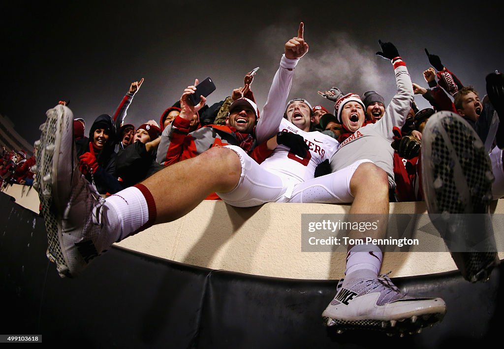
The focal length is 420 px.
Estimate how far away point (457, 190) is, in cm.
79.2
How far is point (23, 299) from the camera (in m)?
1.161
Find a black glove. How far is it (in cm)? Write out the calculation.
Pixel: (405, 144)
Endpoints: (392, 131), (417, 156)
Apparent size = √((417 − 392)² + (156 − 131)²) = 35 px
True size ≈ 13.3 cm
Distance = focal length × true size ÷ apparent size = 420 × 13.3 ÷ 35 = 159.6 cm
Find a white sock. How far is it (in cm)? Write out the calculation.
Pixel: (126, 212)
Endpoints: (116, 241), (134, 186)
Apparent size = √((134 − 116)² + (241 − 186)²) = 58 px
True size ≈ 12.5 cm
Distance = focal length × true size ÷ apparent size = 420 × 12.5 ÷ 58 = 90.5 cm
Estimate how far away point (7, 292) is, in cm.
120.1
